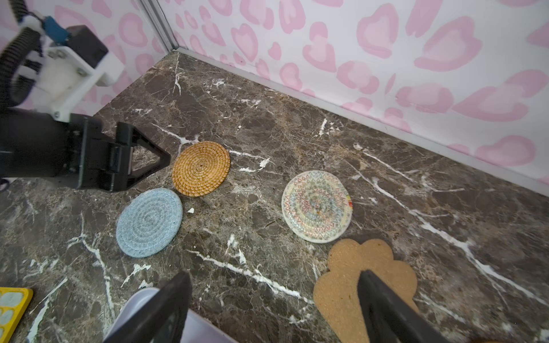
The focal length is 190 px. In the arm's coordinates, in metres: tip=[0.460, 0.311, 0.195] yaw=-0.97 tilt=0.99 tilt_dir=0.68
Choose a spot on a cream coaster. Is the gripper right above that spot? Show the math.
Cream coaster: pixel (316, 206)
Where the gripper would land: (287, 285)
Offset right in the image ≈ 0.048 m
Offset up in the image ≈ 0.097 m
Image right, in the arm's axes = (cos(yaw), sin(yaw)) = (cos(-0.97), sin(-0.97)) = (0.565, -0.825)
Image up, in the arm's axes = (-sin(yaw), cos(yaw)) = (0.825, 0.565)
Move = offset right × image right + offset up × image up = 0.048 × (0.565, -0.825) + 0.097 × (0.825, 0.565) = (0.107, 0.015) m
Goal = tip + move = (0.460, 0.311) + (0.107, 0.015) = (0.567, 0.326) m
Distance to move = √(0.107² + 0.015²) = 0.108 m
Lined up (within 0.02 m)? 0.108 ≥ 0.02, so no
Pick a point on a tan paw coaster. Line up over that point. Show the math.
Tan paw coaster: pixel (350, 278)
Where the gripper would land: (287, 285)
Offset right in the image ≈ 0.081 m
Offset up in the image ≈ 0.006 m
Image right, in the arm's axes = (cos(yaw), sin(yaw)) = (cos(-0.97), sin(-0.97)) = (0.565, -0.825)
Image up, in the arm's axes = (-sin(yaw), cos(yaw)) = (0.825, 0.565)
Move = offset right × image right + offset up × image up = 0.081 × (0.565, -0.825) + 0.006 × (0.825, 0.565) = (0.051, -0.063) m
Goal = tip + move = (0.460, 0.311) + (0.051, -0.063) = (0.511, 0.248) m
Distance to move = √(0.051² + (-0.063)²) = 0.081 m
Already lined up (within 0.02 m)? 0.081 ≥ 0.02, so no
